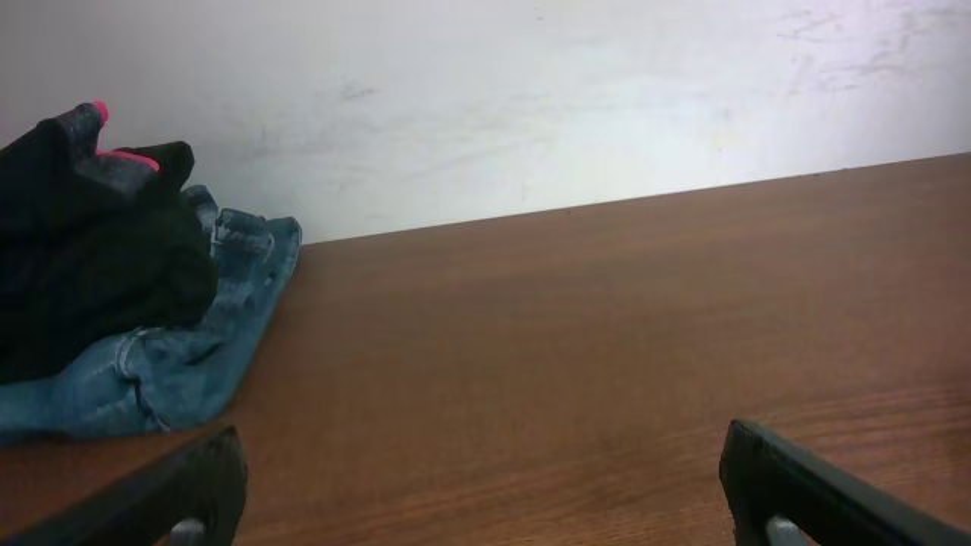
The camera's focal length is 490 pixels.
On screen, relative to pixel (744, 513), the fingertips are higher.
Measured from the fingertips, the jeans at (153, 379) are 33.0 centimetres away.
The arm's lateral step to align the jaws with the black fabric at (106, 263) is 27.1 centimetres to the left.
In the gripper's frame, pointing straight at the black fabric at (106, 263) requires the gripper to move down.
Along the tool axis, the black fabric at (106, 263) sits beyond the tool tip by 24.4 centimetres.
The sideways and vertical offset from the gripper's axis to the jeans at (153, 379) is 22.7 centimetres to the left and 13.7 centimetres down.
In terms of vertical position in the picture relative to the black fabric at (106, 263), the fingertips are further down.
